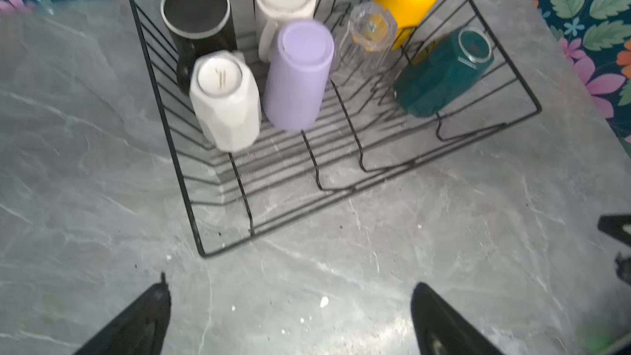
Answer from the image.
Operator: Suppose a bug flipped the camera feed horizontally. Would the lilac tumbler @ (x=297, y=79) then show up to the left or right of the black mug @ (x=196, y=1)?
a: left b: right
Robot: a
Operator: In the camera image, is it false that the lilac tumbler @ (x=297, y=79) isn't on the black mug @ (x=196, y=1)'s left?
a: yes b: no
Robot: b
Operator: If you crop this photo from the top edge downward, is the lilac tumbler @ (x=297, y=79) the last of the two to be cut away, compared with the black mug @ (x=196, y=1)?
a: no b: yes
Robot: b
